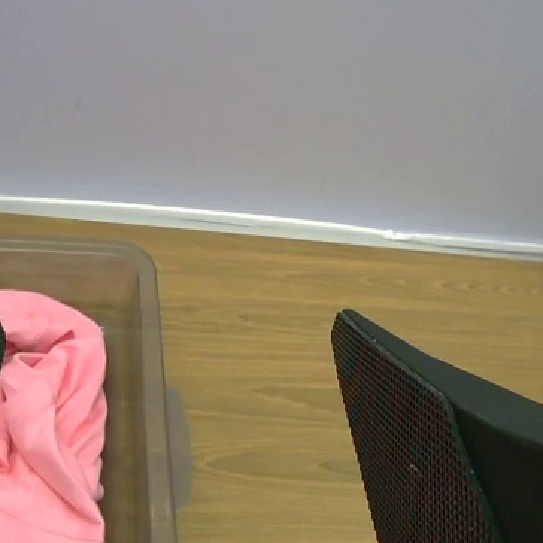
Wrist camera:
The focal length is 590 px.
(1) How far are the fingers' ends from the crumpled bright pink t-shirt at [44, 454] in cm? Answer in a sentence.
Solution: The gap is 29.2 cm.
